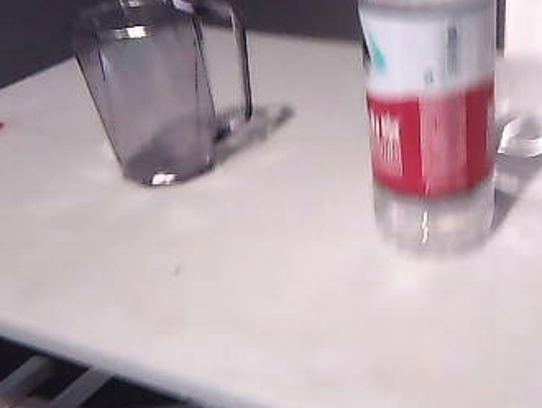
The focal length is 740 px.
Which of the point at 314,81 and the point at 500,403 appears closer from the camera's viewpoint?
the point at 500,403

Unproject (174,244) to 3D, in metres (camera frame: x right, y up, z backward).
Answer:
(-0.055, -0.024, -0.441)

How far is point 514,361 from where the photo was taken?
1.025 ft

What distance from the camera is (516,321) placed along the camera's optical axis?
33.5 cm

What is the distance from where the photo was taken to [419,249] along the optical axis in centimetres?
39.1

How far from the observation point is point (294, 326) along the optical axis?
0.356 metres

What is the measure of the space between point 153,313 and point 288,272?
0.072 metres

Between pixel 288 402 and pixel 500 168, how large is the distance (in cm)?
23.7

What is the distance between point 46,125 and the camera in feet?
2.096

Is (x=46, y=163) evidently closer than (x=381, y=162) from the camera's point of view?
No

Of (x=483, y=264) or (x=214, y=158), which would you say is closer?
(x=483, y=264)

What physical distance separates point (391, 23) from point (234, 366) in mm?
169

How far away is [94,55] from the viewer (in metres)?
0.466

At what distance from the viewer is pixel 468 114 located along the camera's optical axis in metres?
0.350

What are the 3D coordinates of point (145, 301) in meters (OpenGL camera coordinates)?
(-0.065, -0.051, -0.393)

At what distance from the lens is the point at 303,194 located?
0.474 meters

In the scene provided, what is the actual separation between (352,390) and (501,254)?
0.414ft

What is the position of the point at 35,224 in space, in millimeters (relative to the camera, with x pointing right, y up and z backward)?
(-146, -13, -485)

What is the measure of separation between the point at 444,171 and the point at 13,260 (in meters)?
0.252

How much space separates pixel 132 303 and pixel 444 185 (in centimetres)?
17.1

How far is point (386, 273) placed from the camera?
1.257ft
